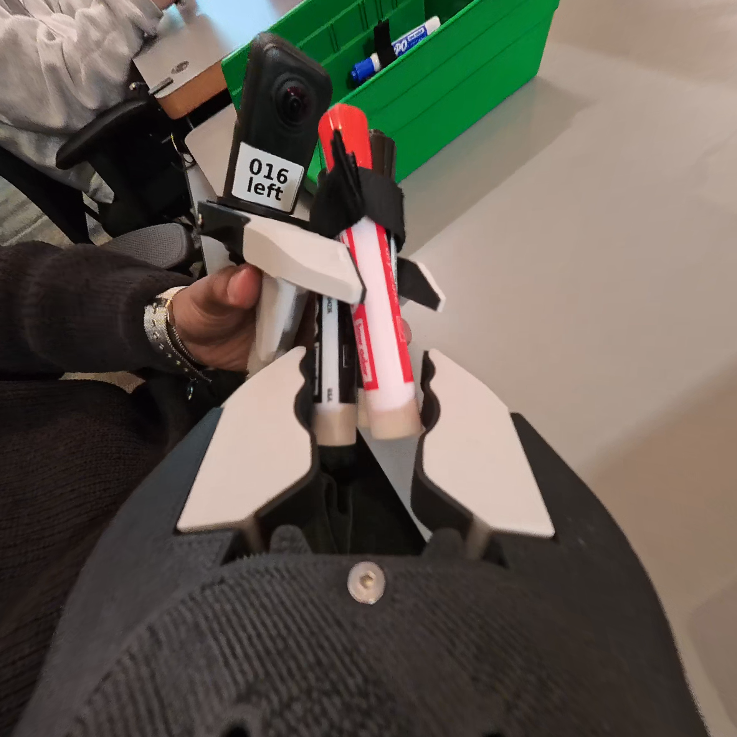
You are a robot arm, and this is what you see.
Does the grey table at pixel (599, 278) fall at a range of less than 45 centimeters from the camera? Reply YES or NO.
YES.

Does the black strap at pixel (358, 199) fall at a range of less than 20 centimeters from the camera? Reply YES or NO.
YES.

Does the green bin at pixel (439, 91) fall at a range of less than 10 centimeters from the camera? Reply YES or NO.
NO.

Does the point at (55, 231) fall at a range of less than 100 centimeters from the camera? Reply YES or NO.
NO.

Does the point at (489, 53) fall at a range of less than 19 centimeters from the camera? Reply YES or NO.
NO.

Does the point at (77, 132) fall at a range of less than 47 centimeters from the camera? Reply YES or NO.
NO.

